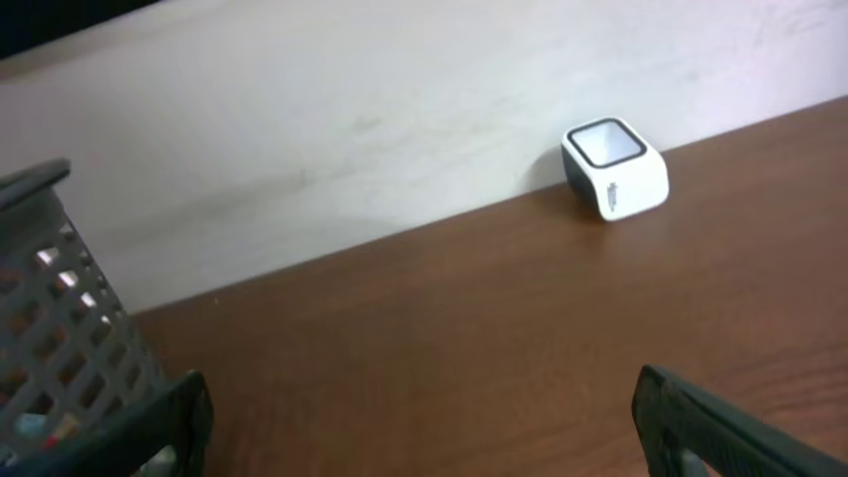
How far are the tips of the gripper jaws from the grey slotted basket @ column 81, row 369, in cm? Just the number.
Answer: 31.9
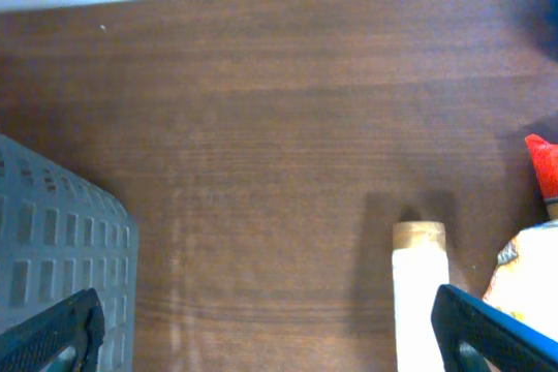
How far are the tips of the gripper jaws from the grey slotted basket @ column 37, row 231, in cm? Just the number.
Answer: 19.5
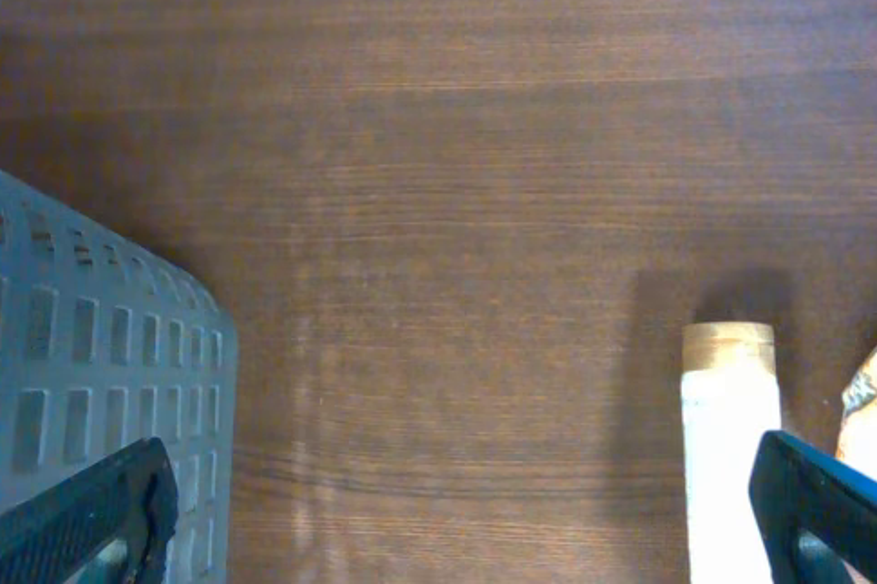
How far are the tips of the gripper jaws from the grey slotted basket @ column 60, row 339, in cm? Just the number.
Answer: 19.4
